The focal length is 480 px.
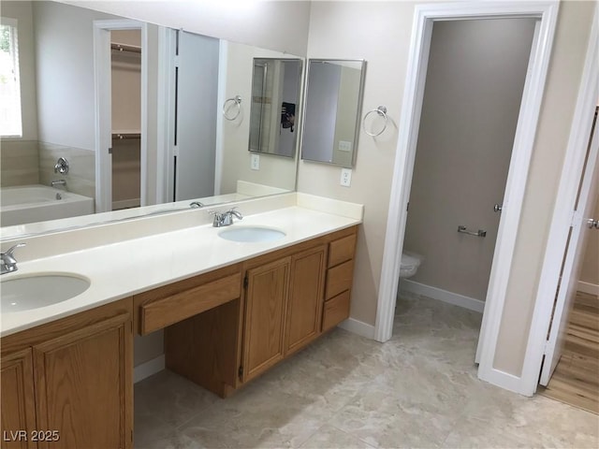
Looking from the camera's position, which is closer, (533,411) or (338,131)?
(533,411)

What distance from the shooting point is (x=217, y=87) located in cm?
262

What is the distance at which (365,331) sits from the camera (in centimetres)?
321

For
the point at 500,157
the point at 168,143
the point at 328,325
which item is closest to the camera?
the point at 168,143

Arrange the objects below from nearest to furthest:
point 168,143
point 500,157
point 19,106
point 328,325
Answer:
point 19,106 < point 168,143 < point 328,325 < point 500,157

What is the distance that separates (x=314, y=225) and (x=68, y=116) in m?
1.41

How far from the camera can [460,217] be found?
383cm

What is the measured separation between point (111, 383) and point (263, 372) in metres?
0.98

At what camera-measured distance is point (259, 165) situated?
3.05 meters

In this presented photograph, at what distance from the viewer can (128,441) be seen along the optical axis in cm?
177

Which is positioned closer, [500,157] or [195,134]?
[195,134]

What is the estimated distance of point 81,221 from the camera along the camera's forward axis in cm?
206

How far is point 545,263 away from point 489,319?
464 millimetres

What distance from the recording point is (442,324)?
3.51 m

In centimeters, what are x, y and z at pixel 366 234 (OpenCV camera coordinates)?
(43, 6, 309)

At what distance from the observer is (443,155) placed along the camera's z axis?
151 inches

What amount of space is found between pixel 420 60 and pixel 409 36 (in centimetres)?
15

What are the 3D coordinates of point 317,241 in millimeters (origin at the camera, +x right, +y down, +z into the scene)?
(102, 97, 2688)

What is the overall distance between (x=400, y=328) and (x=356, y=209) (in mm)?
948

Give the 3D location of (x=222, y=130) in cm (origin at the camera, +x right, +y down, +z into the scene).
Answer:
(-44, -53, 272)

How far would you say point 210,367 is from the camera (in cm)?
241

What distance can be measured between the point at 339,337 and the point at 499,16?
2.11 metres

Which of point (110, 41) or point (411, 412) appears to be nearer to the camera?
point (110, 41)
